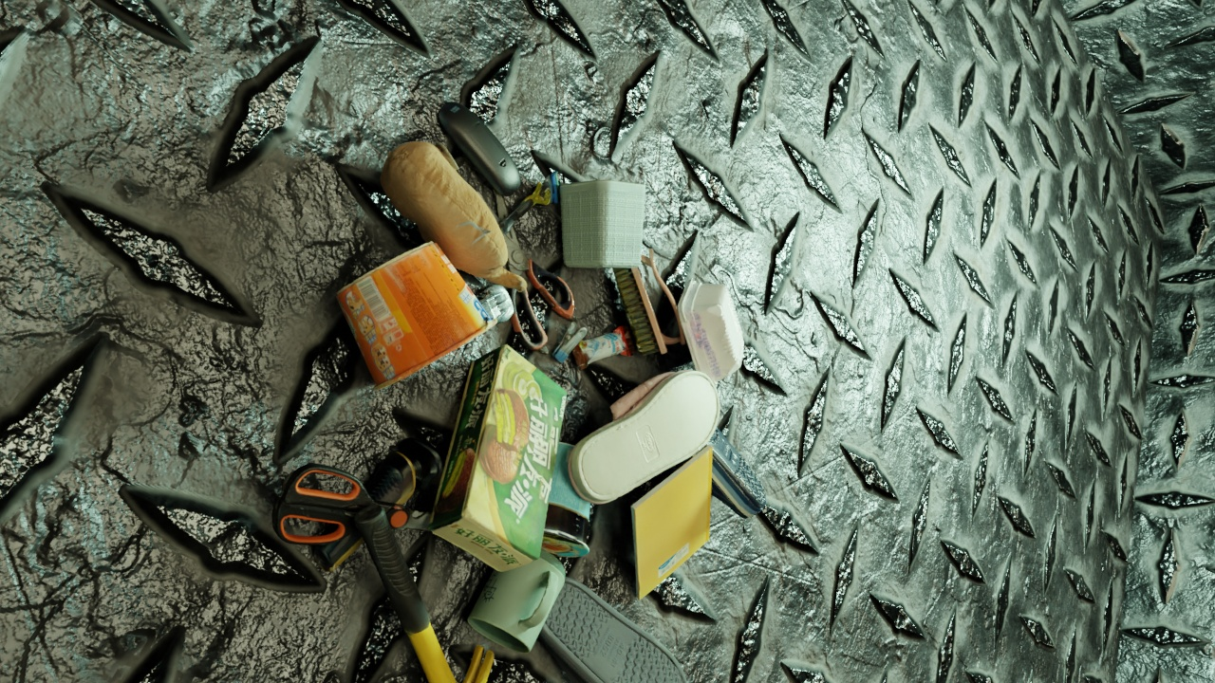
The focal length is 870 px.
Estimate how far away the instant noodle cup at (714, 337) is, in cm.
126.2
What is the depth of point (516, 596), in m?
0.976
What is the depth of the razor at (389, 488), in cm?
94.1
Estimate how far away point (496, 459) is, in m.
0.969
